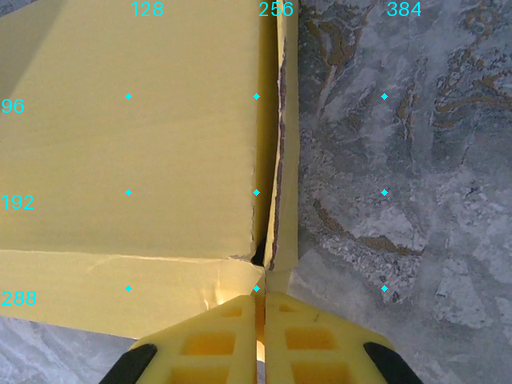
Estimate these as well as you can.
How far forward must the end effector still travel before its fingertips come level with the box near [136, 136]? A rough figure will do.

approx. 0.05 meters

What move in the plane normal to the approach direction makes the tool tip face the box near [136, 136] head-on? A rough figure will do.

left 0.05 meters, up 0.04 meters

